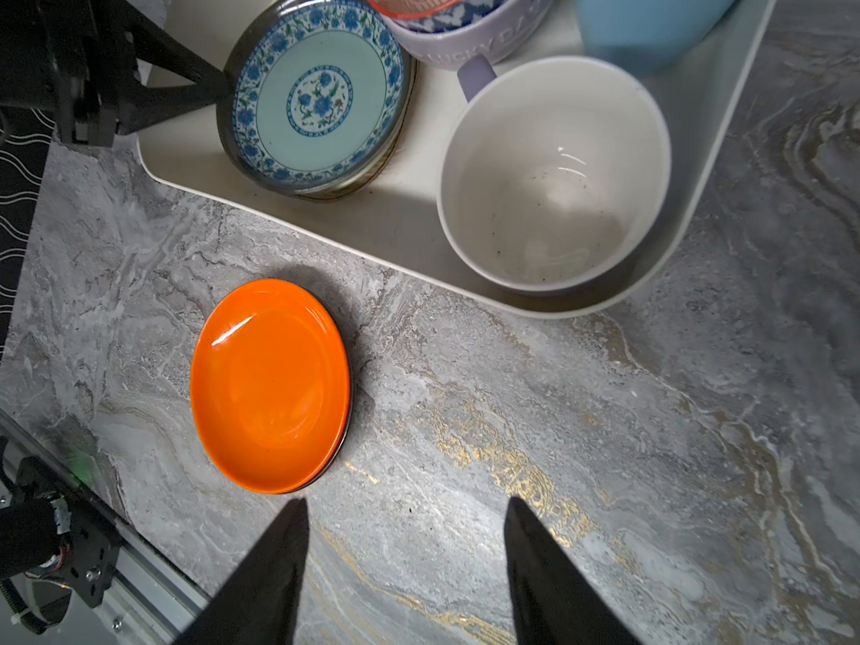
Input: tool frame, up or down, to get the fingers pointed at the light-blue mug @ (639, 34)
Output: up
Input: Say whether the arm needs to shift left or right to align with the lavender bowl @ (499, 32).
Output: right
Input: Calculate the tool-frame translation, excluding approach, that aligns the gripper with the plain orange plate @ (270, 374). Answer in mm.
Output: 108 left and 89 down
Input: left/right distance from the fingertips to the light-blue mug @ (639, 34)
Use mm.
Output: 115 right
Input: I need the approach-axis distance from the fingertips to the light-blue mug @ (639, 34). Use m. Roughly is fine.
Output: 0.15
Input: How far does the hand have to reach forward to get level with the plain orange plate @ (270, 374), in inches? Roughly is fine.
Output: 7
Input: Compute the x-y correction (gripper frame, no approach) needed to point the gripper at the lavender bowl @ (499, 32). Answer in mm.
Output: 54 right and 127 up
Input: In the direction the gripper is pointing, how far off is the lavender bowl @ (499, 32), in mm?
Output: 175
